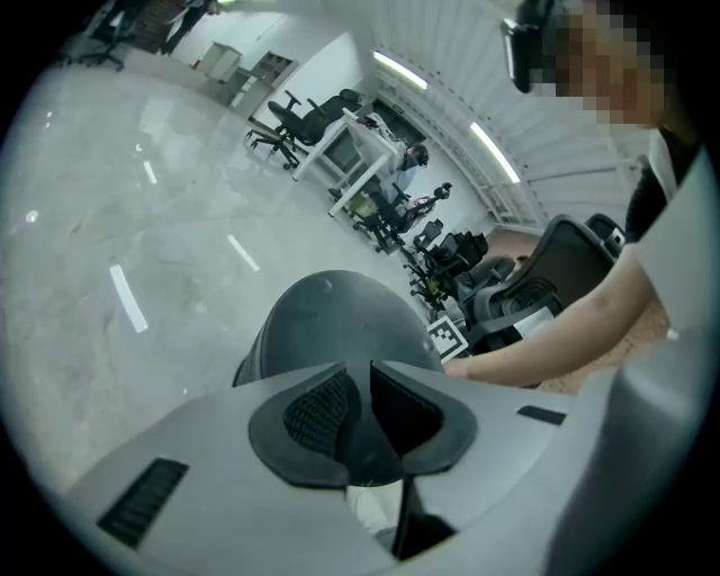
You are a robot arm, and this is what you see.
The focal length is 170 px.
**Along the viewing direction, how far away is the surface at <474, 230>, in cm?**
377.6 centimetres

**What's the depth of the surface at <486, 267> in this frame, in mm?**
1447 millimetres

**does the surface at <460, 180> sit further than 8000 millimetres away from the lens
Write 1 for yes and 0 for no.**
0

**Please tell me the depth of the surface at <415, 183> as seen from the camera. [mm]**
3697 millimetres

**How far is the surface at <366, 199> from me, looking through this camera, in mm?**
2051 millimetres

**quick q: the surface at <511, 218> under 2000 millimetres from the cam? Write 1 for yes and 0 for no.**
0

